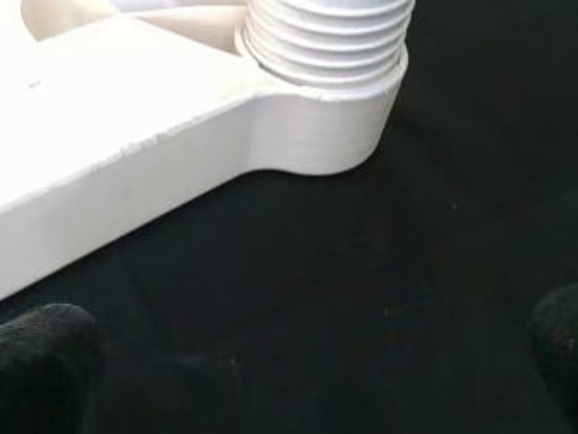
Camera distance of pixel (220, 325)? Measure in centimeters. Number only.
21.3
What's the depth to pixel (304, 386)? Measure in centimeters. Number only.
20.3
depth check: pixel (95, 186) vs pixel (180, 239), which is farther
pixel (180, 239)
